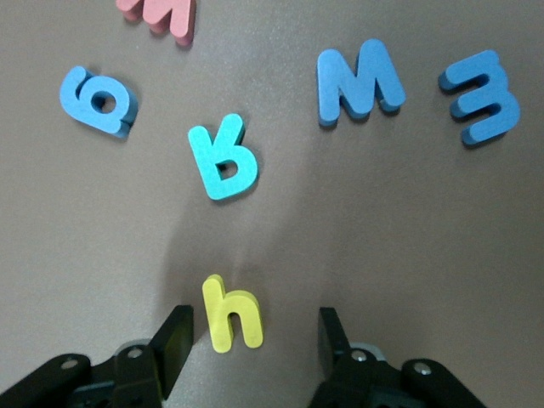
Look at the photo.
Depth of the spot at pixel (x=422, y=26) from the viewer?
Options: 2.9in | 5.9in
5.9in
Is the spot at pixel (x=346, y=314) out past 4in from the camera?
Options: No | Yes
Yes
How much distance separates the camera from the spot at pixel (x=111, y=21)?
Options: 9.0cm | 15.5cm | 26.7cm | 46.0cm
15.5cm
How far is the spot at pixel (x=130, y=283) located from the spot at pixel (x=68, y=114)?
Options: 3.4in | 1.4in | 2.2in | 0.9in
3.4in
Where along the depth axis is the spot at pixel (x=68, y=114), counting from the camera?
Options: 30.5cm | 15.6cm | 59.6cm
15.6cm
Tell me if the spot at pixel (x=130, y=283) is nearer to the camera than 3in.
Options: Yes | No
No
